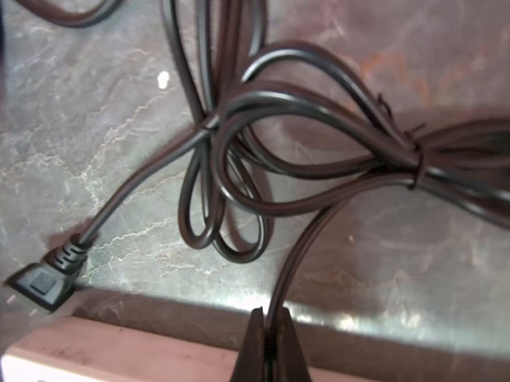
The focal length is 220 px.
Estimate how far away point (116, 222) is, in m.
0.124
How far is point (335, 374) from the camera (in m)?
0.096
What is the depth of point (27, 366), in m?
0.107
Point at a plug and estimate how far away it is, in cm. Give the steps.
Location: (41, 283)
Edges: (43, 257), (69, 296)
Size in pixels = √((69 - 43)² + (296 - 257)²) = 47 px
Actual size ≈ 2.6 cm
Distance from the camera = focal length · actual size / size in pixels = 220 · 2.6 / 47 = 12.2 cm
